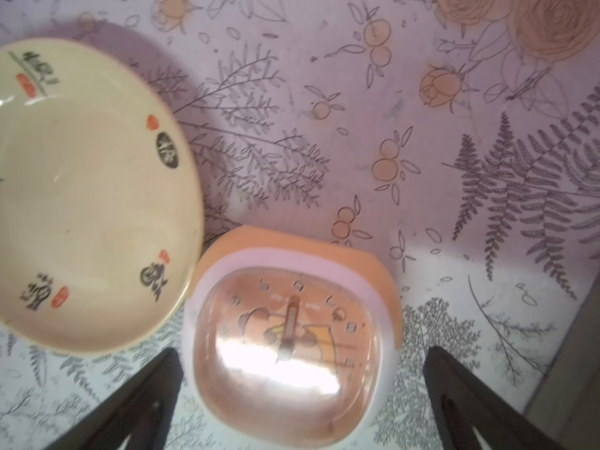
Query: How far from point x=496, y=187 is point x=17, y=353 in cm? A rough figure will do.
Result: 31 cm
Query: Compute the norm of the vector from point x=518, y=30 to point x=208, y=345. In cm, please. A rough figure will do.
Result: 20 cm
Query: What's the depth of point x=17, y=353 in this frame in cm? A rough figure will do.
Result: 17 cm
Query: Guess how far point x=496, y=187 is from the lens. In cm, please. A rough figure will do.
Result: 13 cm
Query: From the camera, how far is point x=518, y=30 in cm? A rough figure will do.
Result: 11 cm
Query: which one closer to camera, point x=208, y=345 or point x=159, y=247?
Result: point x=208, y=345
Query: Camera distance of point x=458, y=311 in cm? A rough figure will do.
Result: 14 cm
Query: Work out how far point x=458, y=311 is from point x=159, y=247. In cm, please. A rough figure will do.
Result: 17 cm
